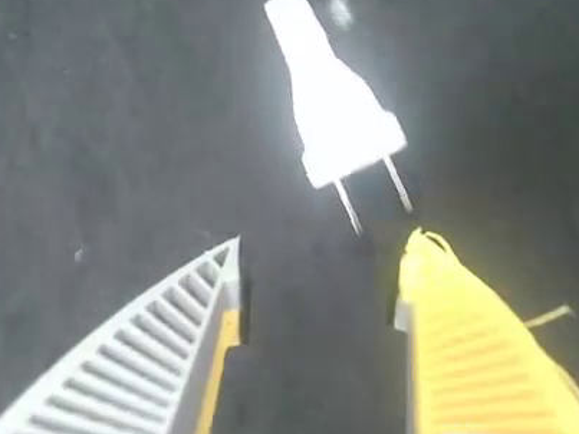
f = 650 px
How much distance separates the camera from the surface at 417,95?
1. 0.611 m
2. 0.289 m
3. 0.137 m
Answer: 3
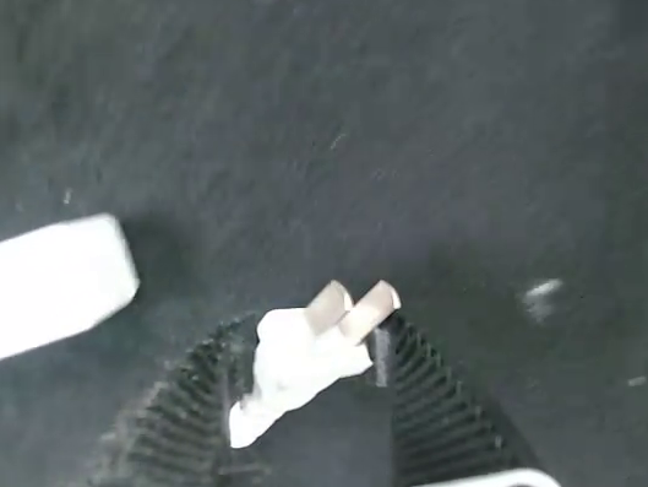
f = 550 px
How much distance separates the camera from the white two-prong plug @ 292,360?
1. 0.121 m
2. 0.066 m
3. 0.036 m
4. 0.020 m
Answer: 1
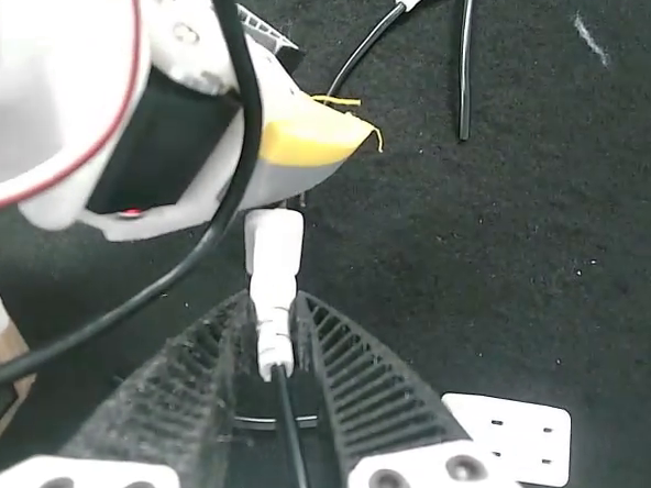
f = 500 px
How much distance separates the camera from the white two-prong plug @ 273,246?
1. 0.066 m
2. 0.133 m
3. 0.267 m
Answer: 2
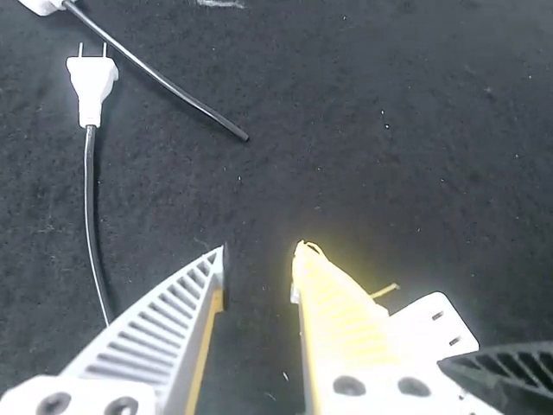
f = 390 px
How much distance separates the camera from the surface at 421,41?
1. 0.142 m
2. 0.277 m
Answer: 2
